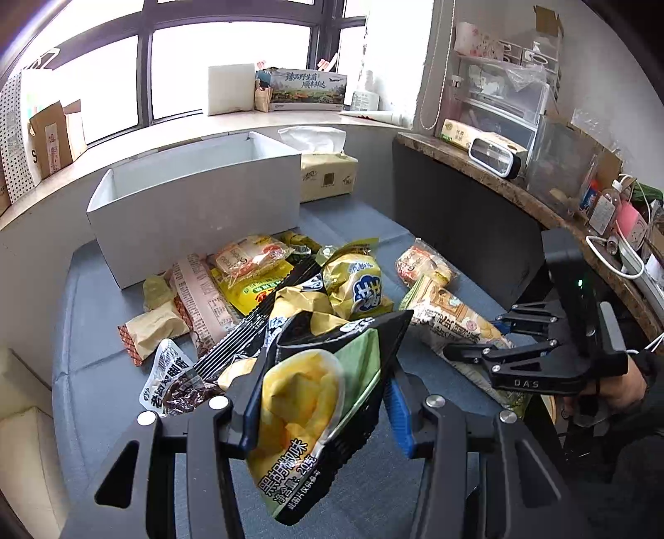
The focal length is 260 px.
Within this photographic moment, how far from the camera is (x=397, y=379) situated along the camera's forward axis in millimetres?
89

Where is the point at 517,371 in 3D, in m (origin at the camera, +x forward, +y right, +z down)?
(0.146, 0.143, 0.064)

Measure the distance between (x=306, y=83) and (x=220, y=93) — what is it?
28.5cm

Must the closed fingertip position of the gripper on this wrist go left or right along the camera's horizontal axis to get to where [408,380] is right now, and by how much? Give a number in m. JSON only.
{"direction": "right", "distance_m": 0.031}

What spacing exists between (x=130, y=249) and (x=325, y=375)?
29.9cm

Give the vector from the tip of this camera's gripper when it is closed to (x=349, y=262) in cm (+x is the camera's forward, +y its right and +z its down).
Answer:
(11.7, 2.1, -5.9)

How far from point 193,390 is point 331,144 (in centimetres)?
46.0

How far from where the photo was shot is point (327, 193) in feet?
1.535

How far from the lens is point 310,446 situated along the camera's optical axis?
74 millimetres

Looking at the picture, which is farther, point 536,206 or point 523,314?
point 536,206

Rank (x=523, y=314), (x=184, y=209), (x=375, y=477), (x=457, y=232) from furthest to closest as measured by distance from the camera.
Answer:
(x=457, y=232)
(x=184, y=209)
(x=523, y=314)
(x=375, y=477)

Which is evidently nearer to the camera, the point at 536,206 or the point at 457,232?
the point at 536,206

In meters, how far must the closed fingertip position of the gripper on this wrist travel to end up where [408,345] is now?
0.154

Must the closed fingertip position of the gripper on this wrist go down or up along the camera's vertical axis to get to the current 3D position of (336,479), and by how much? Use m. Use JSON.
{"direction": "down", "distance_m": 0.114}

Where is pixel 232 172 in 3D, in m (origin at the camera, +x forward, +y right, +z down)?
(0.271, -0.115, -0.139)

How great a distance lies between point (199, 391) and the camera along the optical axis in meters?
0.180

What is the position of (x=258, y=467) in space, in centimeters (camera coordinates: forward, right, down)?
(7.1, -2.4, 6.3)

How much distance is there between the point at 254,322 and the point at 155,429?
10.2cm

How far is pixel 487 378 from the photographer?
0.203 metres

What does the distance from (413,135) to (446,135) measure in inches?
4.94

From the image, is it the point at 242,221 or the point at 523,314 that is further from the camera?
the point at 242,221

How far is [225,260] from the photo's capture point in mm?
281

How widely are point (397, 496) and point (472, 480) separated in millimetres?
74

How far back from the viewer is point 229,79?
0.557 m

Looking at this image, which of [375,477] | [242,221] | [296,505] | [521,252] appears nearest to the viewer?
[296,505]

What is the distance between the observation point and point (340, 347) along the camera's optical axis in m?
0.097

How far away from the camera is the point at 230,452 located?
0.061 metres
